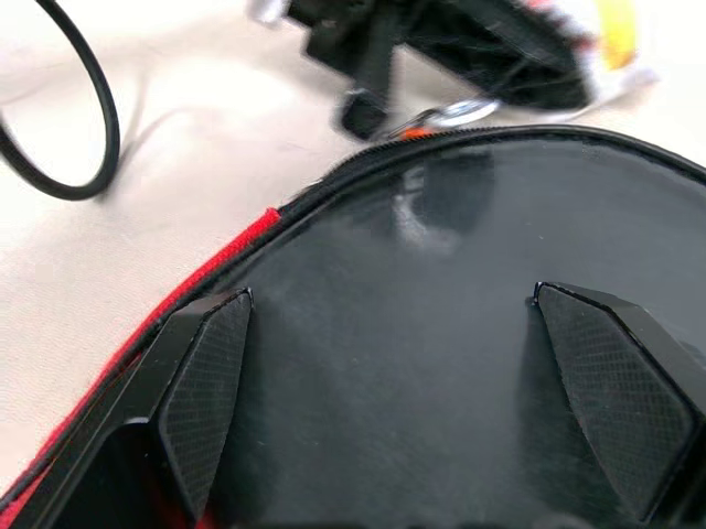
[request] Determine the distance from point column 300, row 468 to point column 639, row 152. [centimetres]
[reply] Looks like 12.9 cm.
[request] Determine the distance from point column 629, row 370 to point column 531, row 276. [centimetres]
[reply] Looks like 4.2 cm.
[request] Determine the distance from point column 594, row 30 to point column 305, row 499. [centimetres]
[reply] Looks like 15.0 cm.
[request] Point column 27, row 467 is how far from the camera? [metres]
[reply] Roughly 0.089 m from the viewpoint.
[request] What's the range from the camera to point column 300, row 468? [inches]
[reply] Approximately 3.3 in.
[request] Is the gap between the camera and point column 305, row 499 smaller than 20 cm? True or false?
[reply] true
